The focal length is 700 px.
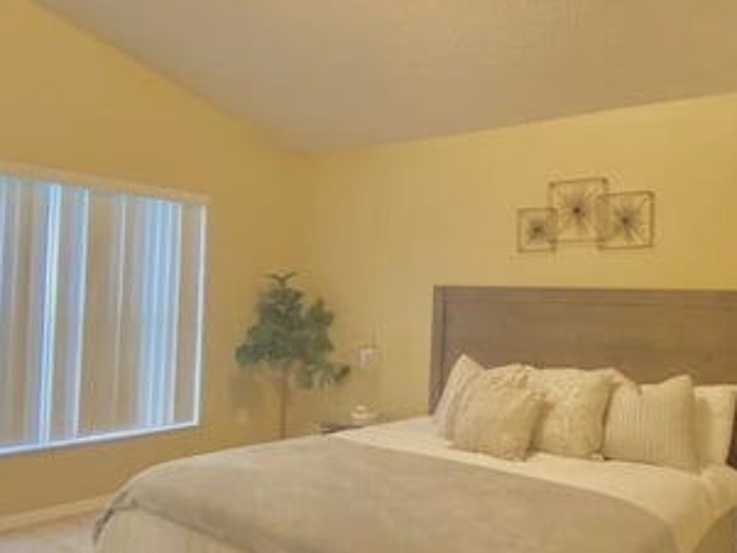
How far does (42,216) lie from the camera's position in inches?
168

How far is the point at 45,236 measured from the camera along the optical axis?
4.29 m

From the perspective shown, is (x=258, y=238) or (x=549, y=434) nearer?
(x=549, y=434)

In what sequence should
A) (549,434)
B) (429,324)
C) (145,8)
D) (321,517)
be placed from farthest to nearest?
(429,324), (145,8), (549,434), (321,517)

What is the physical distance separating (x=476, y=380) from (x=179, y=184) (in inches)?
98.1

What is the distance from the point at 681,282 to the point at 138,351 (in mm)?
3395

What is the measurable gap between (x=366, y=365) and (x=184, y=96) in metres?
2.22

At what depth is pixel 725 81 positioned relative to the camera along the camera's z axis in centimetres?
331

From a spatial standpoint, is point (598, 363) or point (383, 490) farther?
point (598, 363)

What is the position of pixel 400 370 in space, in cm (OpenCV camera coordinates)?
(24, 66, 488)

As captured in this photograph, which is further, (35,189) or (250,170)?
(250,170)

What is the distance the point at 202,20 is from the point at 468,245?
203 centimetres

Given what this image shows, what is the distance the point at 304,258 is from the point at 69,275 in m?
1.73

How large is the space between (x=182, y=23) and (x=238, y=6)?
1.50 ft

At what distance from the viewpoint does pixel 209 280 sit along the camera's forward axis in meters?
5.05

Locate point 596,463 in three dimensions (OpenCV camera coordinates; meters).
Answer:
(1.02, 0.83, 3.01)

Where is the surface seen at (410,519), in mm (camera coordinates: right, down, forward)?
(142, 769, 2215)

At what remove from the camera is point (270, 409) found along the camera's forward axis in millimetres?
5475

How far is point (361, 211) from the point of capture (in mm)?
5171

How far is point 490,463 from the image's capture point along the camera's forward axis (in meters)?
3.03

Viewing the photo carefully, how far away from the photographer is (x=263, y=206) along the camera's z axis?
17.6 ft

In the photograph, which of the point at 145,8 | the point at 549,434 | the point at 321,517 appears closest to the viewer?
the point at 321,517

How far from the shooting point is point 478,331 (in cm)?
432
